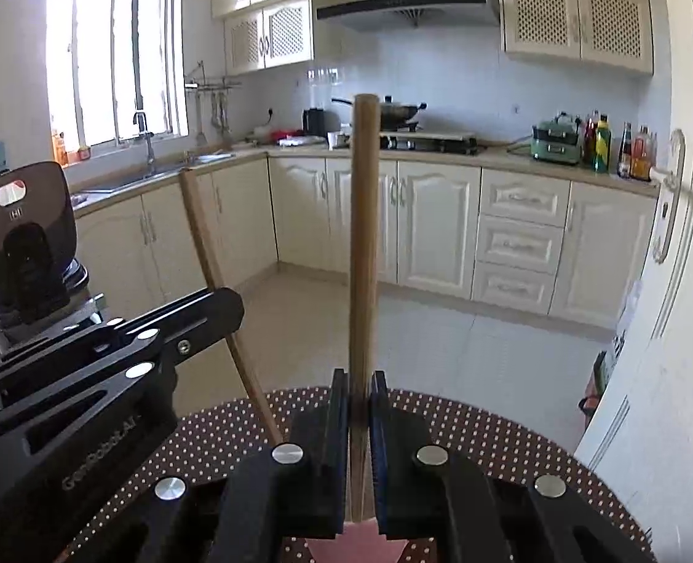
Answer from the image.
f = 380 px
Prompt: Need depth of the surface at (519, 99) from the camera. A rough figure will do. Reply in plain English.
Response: I'd estimate 167 centimetres.

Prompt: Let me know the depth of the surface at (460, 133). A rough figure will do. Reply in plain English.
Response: The camera is 181 centimetres from the surface at (460, 133).

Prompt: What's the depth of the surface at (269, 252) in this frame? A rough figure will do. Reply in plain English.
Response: Estimated at 219 centimetres.

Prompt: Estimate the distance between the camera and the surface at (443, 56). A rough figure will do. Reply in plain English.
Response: 175 centimetres.

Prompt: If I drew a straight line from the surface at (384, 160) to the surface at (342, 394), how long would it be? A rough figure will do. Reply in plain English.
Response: Best guess: 171 centimetres.

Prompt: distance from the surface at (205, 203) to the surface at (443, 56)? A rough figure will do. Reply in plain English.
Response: Approximately 146 centimetres.

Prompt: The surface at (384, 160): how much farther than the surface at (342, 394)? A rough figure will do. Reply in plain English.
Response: My estimate is 160 centimetres.

